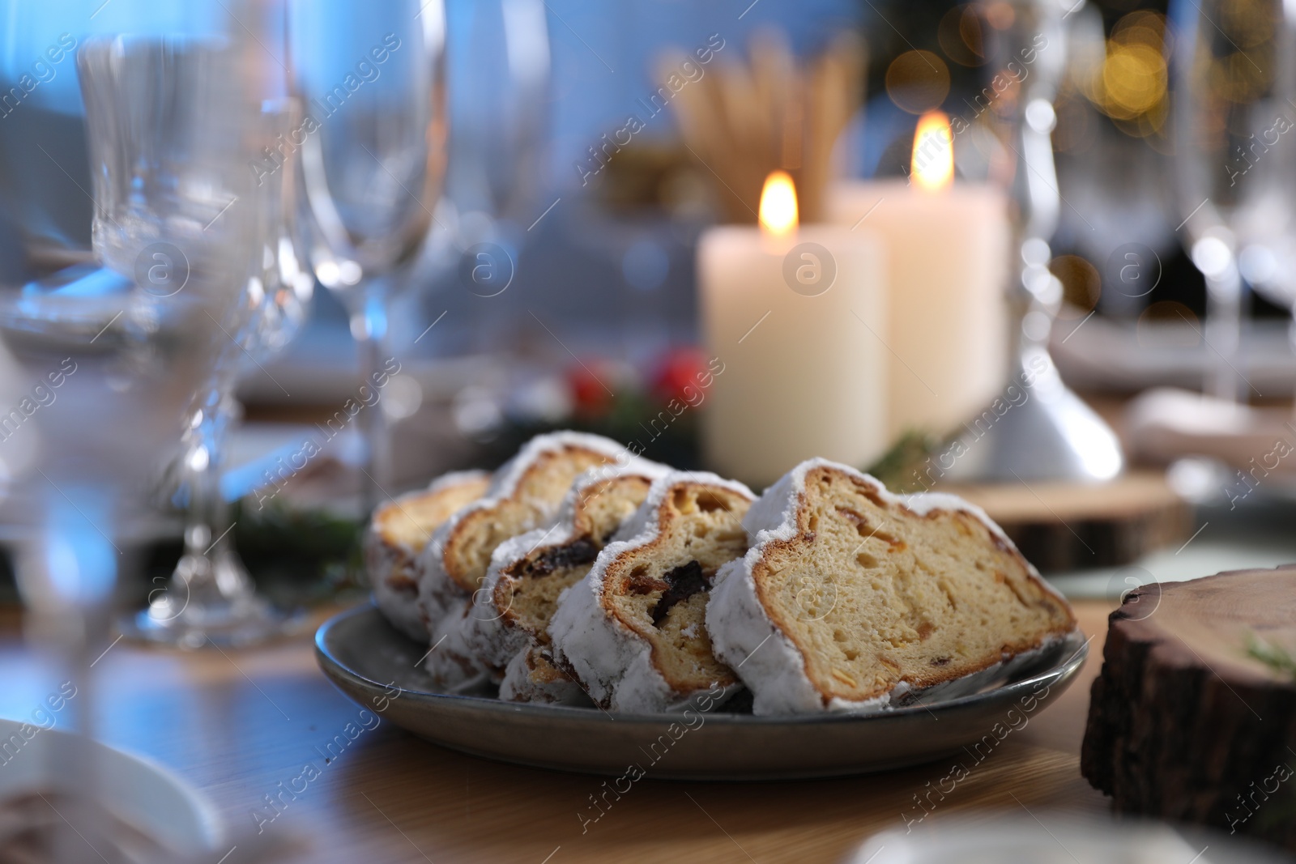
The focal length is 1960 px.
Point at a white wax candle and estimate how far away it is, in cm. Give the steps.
Location: (794, 347)
Edges: (788, 469), (794, 231)
Size in the image = sqrt((794 - 788)^2 + (469 - 231)^2) = 238 px
Real size: about 9.7 cm
Distance from the camera = focal length * real size / size in the image = 1960 * 9.7 / 238 = 79.9 cm
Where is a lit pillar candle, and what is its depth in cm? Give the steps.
Location: (937, 283)
Edges: (922, 119), (952, 427)
Size in the image = sqrt((952 - 922)^2 + (427 - 119)^2) = 309 px
Real size: about 14.3 cm
Distance from the camera = focal length * real size / size in the image = 1960 * 14.3 / 309 = 90.7 cm
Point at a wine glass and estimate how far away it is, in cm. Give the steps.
Location: (269, 330)
Edges: (194, 645), (292, 97)
Size in the image = sqrt((292 - 194)^2 + (645 - 97)^2) = 557 px
Real size: about 19.7 cm
Distance from the camera = focal length * real size / size in the image = 1960 * 19.7 / 557 = 69.3 cm
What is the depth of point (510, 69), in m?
1.168
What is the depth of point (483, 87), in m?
1.166
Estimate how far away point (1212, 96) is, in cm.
86.3
